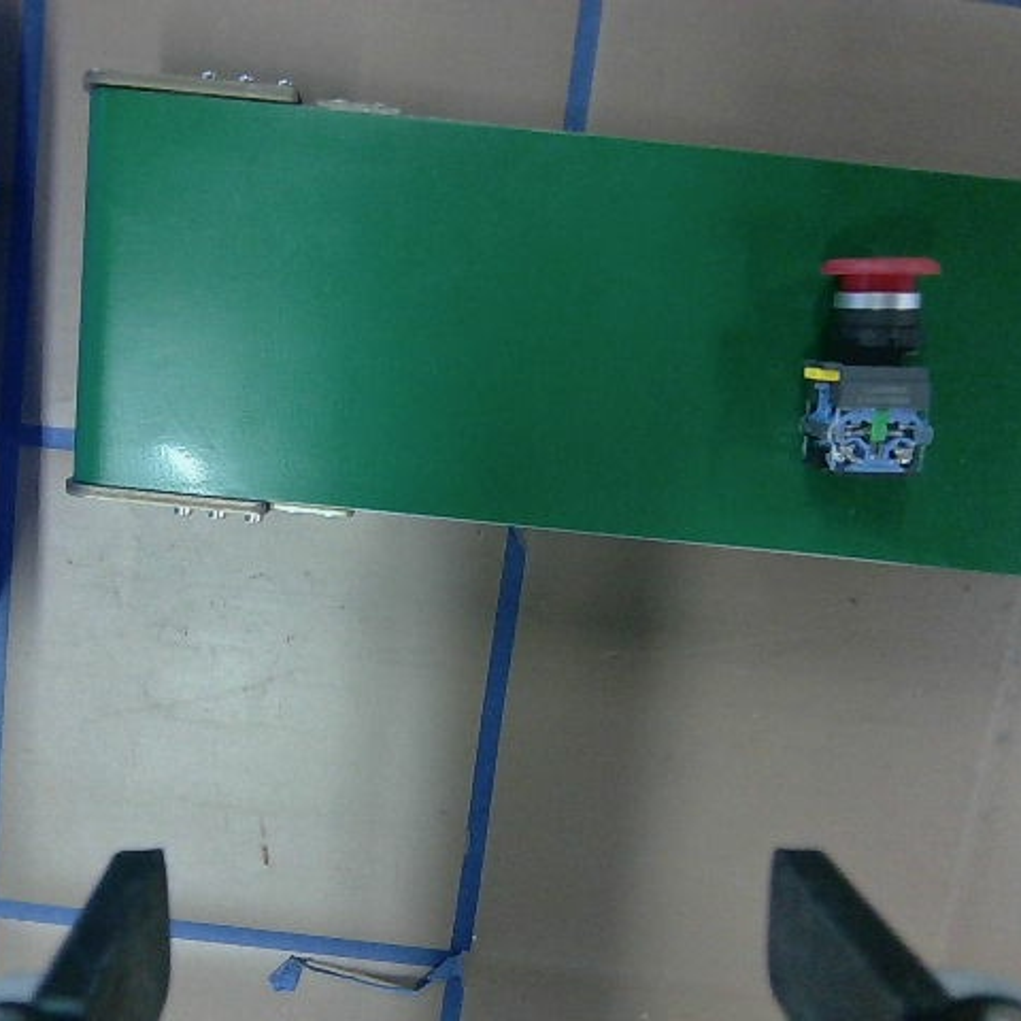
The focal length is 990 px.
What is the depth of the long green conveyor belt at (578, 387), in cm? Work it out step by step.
Real size ~ 14.8 cm
Endpoints: (565, 528), (602, 138)
Size in the image = sqrt((602 - 565)**2 + (528 - 138)**2) = 392 px
Depth = focal length * real size / size in the image = 990 * 14.8 / 392 = 37.4 cm
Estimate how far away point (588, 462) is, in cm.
38.7
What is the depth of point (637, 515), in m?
0.39
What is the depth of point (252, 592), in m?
0.47
